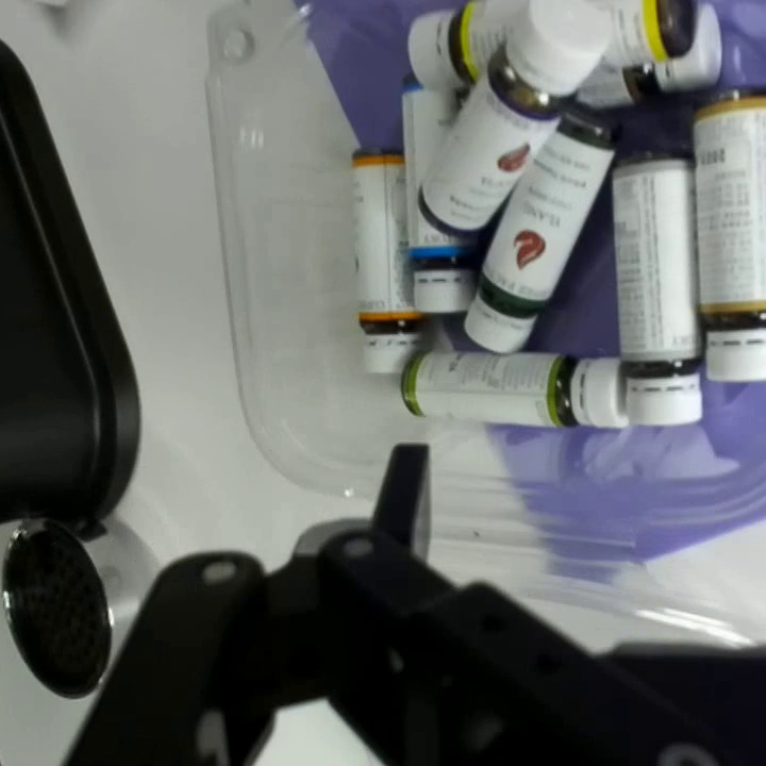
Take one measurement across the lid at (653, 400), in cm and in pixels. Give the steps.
Actual size ≈ 2.2 cm
Edges: (625, 403), (702, 397)
Apparent size = √((702 − 625)² + (403 − 397)²) = 77 px
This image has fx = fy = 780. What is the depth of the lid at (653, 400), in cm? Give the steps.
Depth = focal length × actual size ÷ apparent size = 780 × 2.2 ÷ 77 = 22.3 cm
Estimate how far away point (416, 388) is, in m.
0.27
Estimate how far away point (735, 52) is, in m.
0.23
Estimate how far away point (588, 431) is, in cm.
26.3
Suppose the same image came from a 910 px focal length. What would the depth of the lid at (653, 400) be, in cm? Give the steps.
Depth = focal length × actual size ÷ apparent size = 910 × 2.2 ÷ 77 = 26.0 cm
